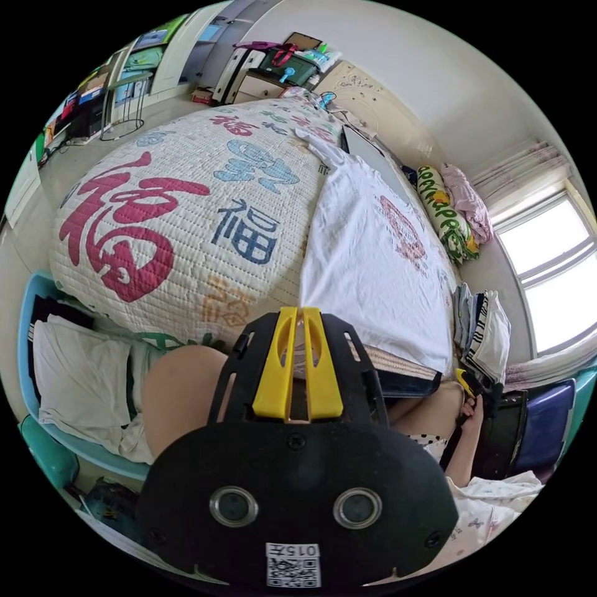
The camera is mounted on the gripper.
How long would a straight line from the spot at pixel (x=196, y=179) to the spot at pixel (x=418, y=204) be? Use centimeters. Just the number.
166.0
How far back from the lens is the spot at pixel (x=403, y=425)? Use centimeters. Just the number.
41.0
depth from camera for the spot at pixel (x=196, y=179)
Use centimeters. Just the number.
18.5
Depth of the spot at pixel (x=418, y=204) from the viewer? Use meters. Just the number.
1.155
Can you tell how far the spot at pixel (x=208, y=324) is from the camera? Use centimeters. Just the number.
21.2
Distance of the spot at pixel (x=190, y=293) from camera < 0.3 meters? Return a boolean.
true
